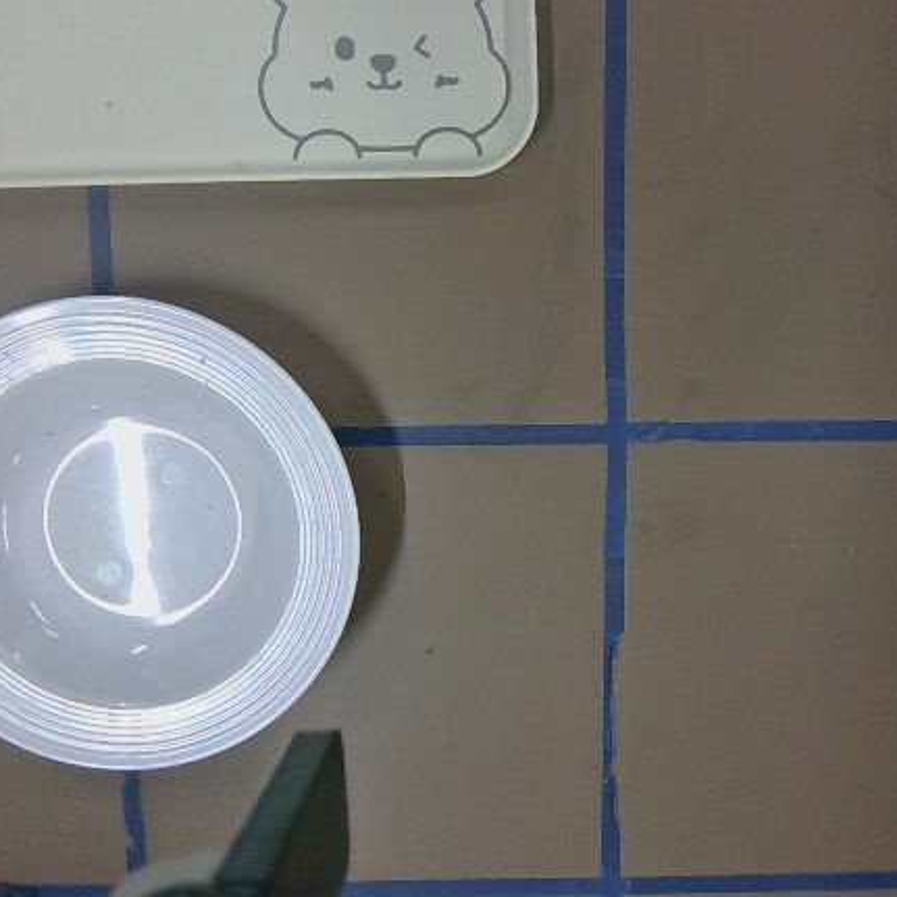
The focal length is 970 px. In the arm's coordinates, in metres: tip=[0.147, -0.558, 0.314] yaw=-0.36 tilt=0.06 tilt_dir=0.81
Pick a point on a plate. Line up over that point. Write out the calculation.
Plate: pixel (125, 521)
Where the gripper would land: (575, 476)
Gap right in the image: about -0.217 m
Gap up in the image: about -0.016 m
Image right, in the arm's axes = (cos(yaw), sin(yaw)) = (cos(-0.36), sin(-0.36)) = (0.936, -0.352)
Image up, in the arm's axes = (-sin(yaw), cos(yaw)) = (0.352, 0.936)
Move = gap right * image right + gap up * image up = -0.217 * (0.936, -0.352) + (-0.016) * (0.352, 0.936) = (-0.209, 0.061) m
Target = tip + move = (0.147, -0.558) + (-0.209, 0.061) = (-0.062, -0.497) m
Distance to move = sqrt((-0.209)^2 + 0.061^2) = 0.218 m
Lined up before moving (within 0.02 m)? 0.218 >= 0.02, so no
